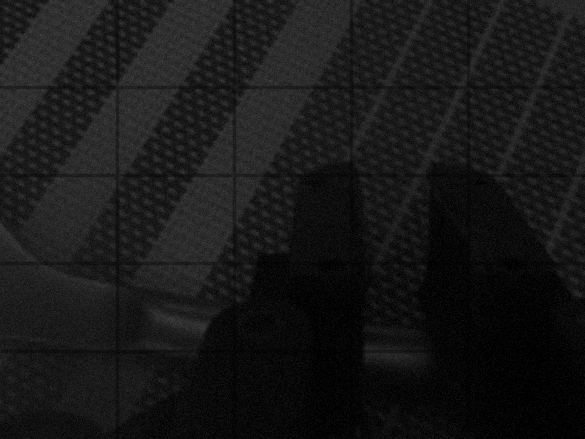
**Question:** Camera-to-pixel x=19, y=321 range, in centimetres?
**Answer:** About 11.1 cm.

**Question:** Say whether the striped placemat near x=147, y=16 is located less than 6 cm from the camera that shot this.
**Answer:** No.

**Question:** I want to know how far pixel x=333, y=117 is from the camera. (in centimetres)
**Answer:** About 12.1 cm.

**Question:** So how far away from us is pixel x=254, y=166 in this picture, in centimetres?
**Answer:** About 12.0 cm.

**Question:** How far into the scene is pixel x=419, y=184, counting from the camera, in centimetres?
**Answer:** About 11.6 cm.

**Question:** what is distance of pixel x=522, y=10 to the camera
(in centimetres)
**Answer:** About 12.4 cm.

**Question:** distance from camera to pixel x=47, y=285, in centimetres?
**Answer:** About 11.2 cm.

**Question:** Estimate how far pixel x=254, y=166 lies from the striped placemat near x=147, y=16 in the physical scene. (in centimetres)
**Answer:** About 3.8 cm.

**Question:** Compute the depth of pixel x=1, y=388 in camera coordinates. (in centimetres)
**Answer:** About 11.3 cm.

